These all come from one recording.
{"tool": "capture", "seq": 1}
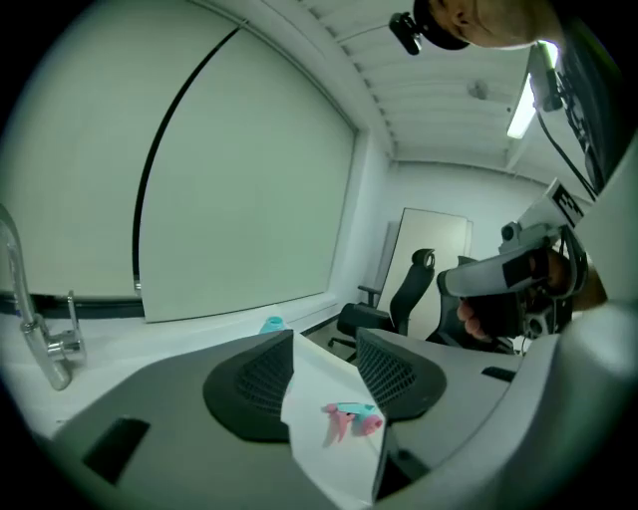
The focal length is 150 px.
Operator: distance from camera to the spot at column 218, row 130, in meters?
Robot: Looks like 0.64 metres.
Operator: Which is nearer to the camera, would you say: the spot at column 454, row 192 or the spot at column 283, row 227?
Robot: The nearer one is the spot at column 283, row 227.
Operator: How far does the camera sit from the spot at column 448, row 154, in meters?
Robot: I'd estimate 1.68 metres.
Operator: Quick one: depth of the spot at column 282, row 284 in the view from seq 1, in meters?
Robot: I'd say 1.35 metres.
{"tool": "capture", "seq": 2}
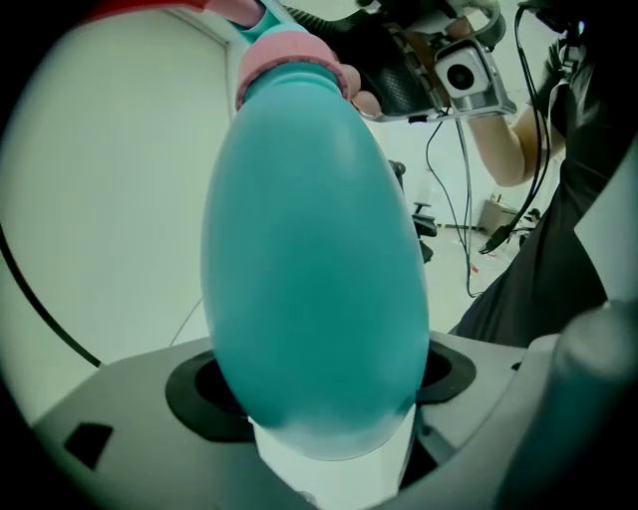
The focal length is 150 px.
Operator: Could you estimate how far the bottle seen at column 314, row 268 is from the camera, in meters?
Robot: I'd say 0.06 metres.
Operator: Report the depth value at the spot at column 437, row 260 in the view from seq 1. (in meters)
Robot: Roughly 1.65 metres.
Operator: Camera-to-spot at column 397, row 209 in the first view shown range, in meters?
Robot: Depth: 2.29 metres.
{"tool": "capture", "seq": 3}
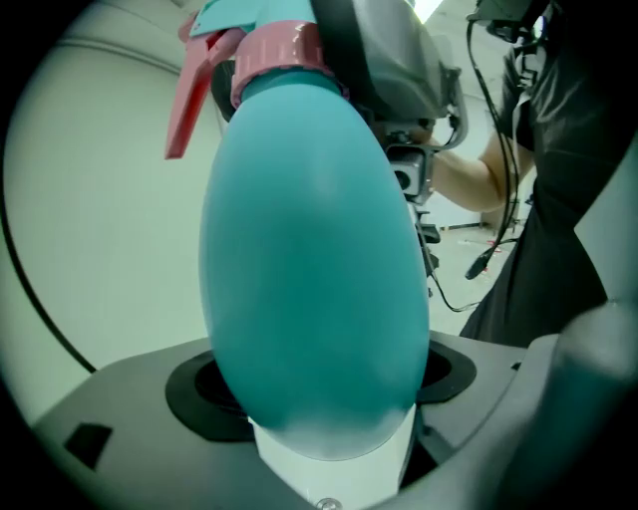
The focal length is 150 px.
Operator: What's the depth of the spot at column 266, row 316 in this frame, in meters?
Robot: The camera is 0.07 metres from the spot at column 266, row 316.
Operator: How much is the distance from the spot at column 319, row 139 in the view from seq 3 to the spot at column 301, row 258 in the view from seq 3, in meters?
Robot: It comes to 0.06 metres.
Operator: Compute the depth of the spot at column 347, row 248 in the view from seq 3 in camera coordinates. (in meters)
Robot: I'd say 0.06 metres.
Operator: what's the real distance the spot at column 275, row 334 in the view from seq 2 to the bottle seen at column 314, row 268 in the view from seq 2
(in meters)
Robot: Approximately 0.04 metres.
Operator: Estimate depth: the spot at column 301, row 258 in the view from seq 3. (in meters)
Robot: Roughly 0.06 metres from the viewpoint.
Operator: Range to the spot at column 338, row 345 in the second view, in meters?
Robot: I'd estimate 0.06 metres.
